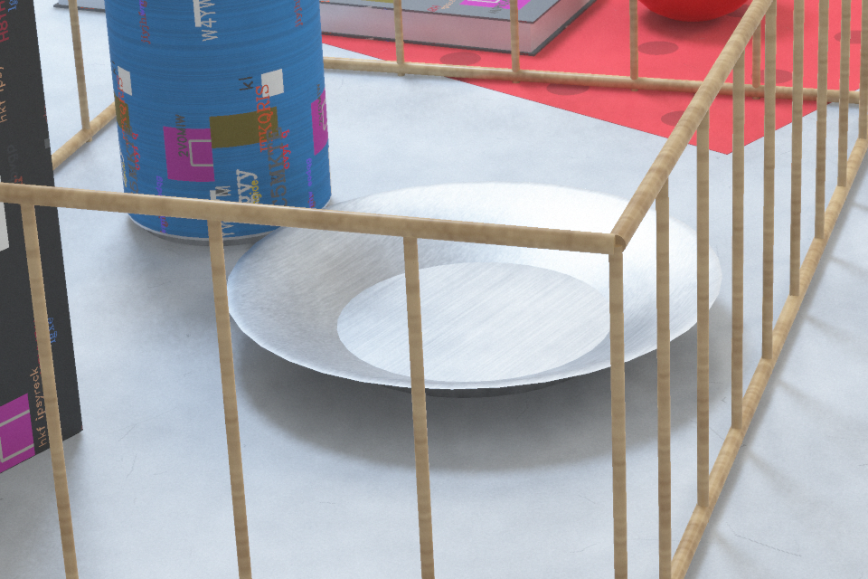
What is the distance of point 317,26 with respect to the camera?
88.6 centimetres

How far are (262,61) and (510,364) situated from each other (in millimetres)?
149

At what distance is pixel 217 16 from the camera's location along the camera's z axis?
2.800 feet

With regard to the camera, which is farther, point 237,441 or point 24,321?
point 24,321

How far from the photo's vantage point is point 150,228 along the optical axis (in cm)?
89.6

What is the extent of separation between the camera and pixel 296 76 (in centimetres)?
87.7

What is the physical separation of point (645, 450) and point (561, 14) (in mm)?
376

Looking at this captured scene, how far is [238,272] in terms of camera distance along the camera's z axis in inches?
32.47

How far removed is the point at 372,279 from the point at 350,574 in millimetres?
179

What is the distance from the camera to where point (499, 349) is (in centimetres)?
80.0

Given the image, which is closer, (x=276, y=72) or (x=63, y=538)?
(x=63, y=538)

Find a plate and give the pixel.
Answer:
(465, 290)

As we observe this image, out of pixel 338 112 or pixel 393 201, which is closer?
pixel 393 201

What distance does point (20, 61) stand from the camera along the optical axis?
0.71m

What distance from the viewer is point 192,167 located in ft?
2.88

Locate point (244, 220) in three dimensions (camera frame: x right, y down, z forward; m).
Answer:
(-0.044, -0.016, 0.599)

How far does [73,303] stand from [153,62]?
86 mm

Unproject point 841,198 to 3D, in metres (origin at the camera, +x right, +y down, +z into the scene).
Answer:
(0.142, -0.032, 0.894)
